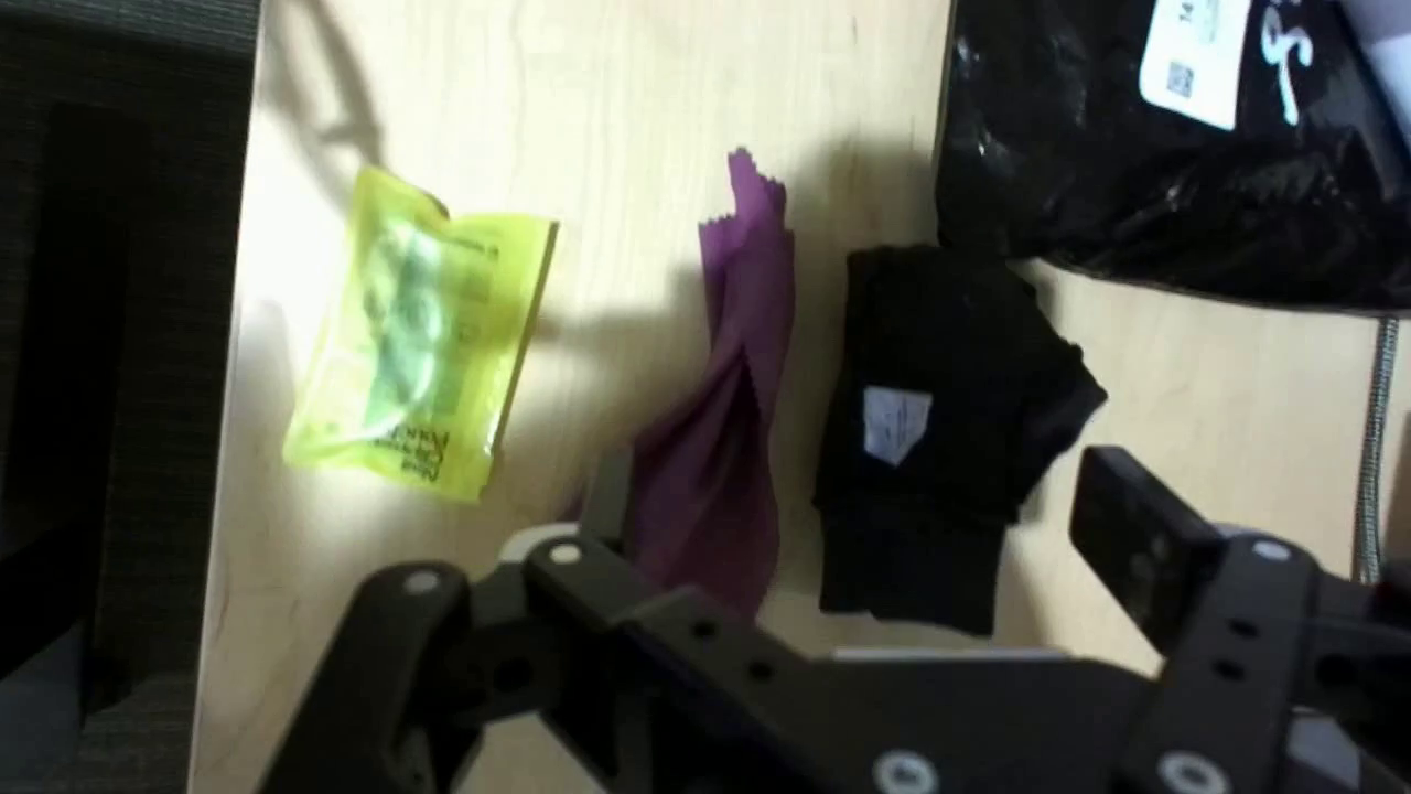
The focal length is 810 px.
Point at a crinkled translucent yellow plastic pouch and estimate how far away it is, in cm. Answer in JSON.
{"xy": [424, 354], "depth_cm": 27.2}
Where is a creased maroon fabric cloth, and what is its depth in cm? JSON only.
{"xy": [712, 474], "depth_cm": 29.4}
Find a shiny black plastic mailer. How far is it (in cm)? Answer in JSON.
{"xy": [1158, 208], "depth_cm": 30.8}
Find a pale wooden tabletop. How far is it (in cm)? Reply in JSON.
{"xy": [616, 99], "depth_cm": 28.5}
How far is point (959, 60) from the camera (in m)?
0.30
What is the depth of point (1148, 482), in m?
0.14
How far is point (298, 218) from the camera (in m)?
0.26
